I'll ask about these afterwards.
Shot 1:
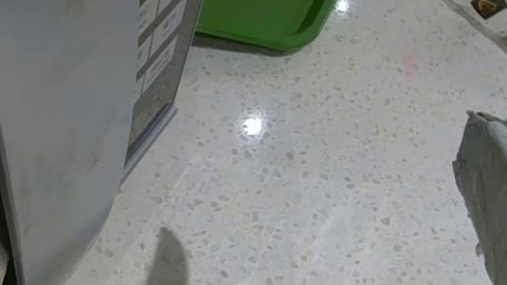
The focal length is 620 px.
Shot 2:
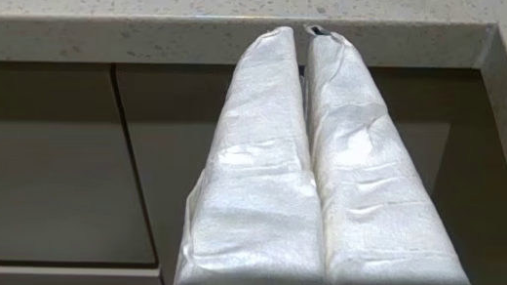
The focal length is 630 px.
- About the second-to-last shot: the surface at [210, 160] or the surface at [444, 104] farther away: the surface at [444, 104]
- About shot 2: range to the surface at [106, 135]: 44.8 cm
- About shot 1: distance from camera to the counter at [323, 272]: 29.2 cm
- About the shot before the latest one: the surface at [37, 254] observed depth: 11.5 cm
